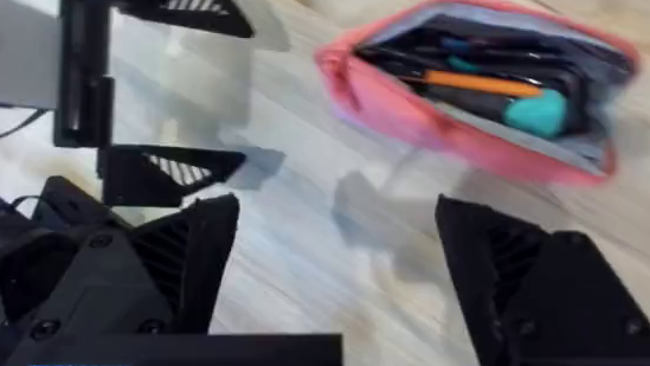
grip width for the unzipped bag (centimeters) ... 10.6
camera-to-unzipped bag distance (centimeters) ... 30.2
